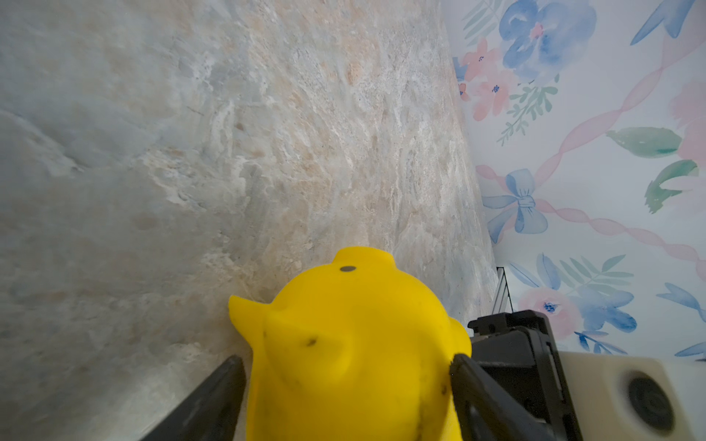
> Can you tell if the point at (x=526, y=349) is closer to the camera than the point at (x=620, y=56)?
Yes.
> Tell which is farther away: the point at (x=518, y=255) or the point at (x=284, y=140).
The point at (x=518, y=255) is more distant.
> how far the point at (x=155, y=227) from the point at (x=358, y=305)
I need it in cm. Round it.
My estimate is 10 centimeters.
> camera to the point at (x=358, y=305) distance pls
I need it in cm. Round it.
The depth is 10 centimeters.
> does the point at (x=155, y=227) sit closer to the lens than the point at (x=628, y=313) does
Yes.
